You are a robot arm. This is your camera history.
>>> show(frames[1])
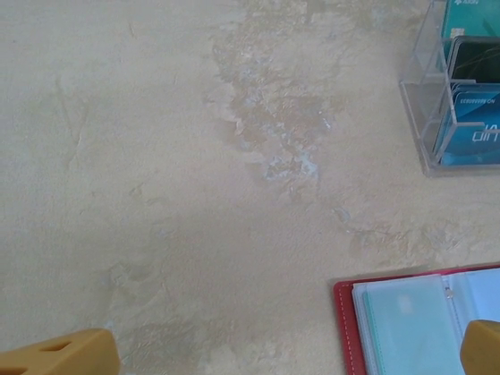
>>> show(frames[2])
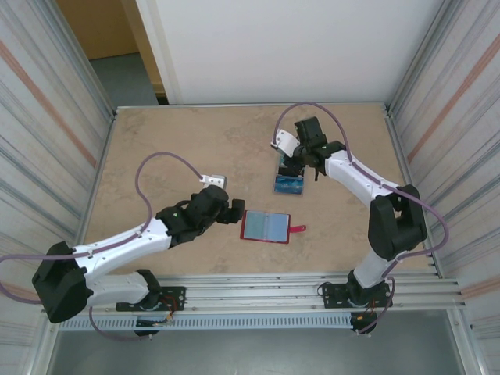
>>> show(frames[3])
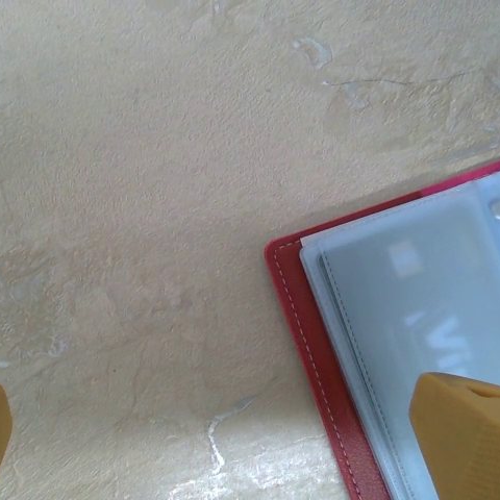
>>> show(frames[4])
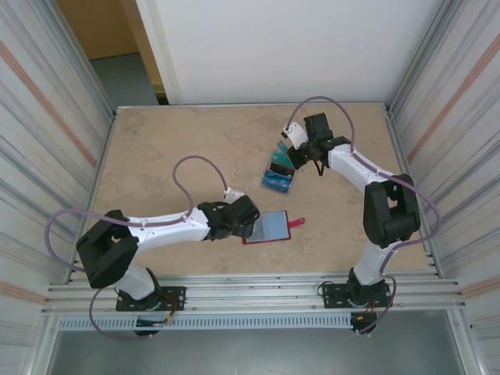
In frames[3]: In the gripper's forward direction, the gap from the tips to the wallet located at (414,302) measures 39 mm.
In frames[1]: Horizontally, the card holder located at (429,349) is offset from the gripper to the right.
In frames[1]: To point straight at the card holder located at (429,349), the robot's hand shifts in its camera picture down.
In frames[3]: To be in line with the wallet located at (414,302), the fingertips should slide 67 mm right.
